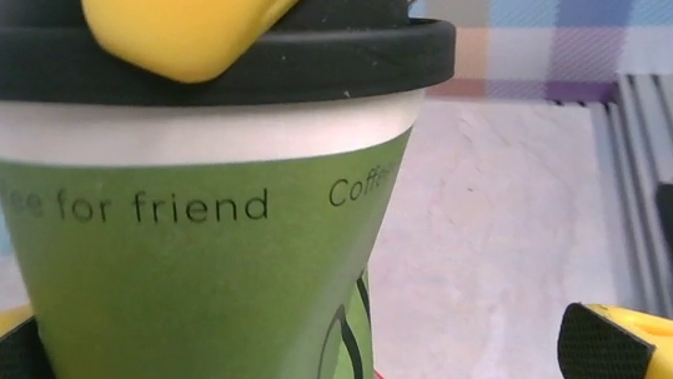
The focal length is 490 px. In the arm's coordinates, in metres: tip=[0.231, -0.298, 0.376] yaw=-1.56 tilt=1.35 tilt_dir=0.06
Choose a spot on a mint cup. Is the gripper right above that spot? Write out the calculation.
Mint cup: at (192, 224)
Going straight down, the gripper lands at: (319, 331)
Error right in the picture ≈ -0.009 m
Error up in the picture ≈ -0.007 m (measured parallel to the ground, though from here the point appears above the landing spot)
Picture right, in the arm's axes = (cos(yaw), sin(yaw)) = (cos(-1.56), sin(-1.56)) = (0.011, -1.000)
Picture up, in the arm's axes = (-sin(yaw), cos(yaw)) = (1.000, 0.011)
Move = error right × picture right + error up × picture up = -0.009 × (0.011, -1.000) + (-0.007) × (1.000, 0.011) = (-0.007, 0.009) m
Target = tip + move = (0.231, -0.298) + (-0.007, 0.009) = (0.224, -0.289) m
Length of the move = √((-0.007)² + 0.009²) = 0.011 m
Lined up (within 0.02 m)? 0.011 < 0.02, so yes
